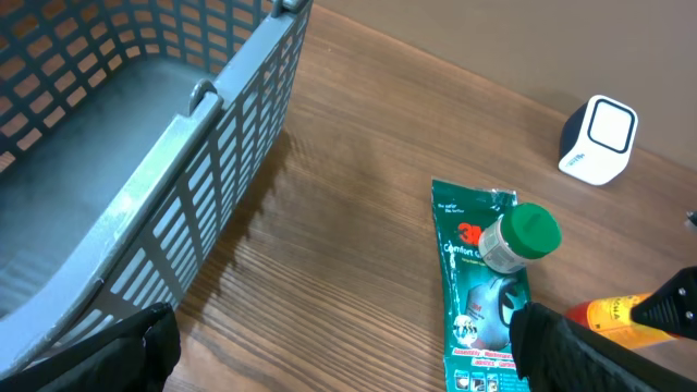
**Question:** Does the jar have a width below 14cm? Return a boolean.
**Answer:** True

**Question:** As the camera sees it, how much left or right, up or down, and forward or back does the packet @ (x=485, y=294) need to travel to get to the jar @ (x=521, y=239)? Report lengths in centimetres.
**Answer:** 2.7cm to the right, then 7.5cm up, then 3.9cm back

